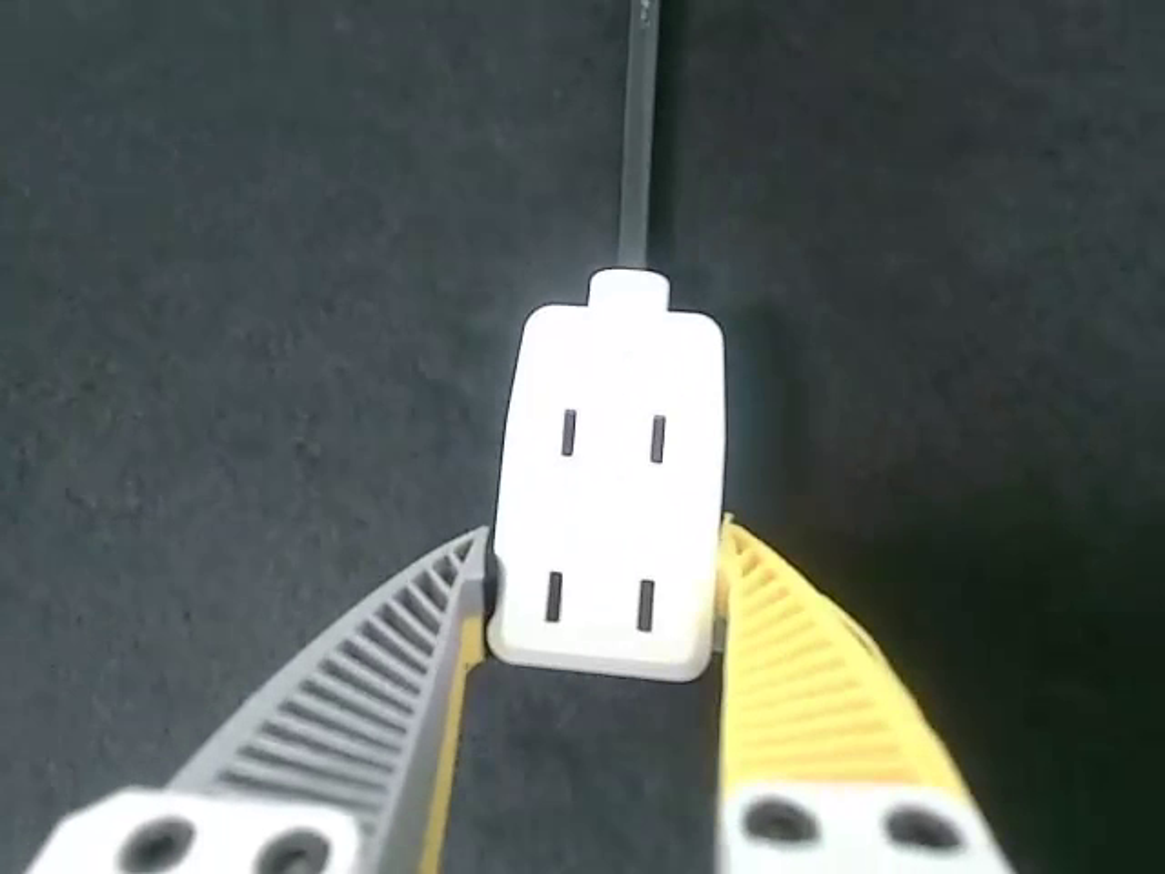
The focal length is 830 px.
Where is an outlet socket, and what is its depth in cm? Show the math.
Position in the image: (608, 481)
Edges: (596, 672), (627, 271)
Size in pixels = √((627 - 596)² + (672 - 271)²) = 402 px
True size ≈ 5.1 cm
Distance = focal length · true size / size in pixels = 830 · 5.1 / 402 = 10.5 cm
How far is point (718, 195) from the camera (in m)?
0.117
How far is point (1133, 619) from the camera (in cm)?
10.6
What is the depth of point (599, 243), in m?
0.122
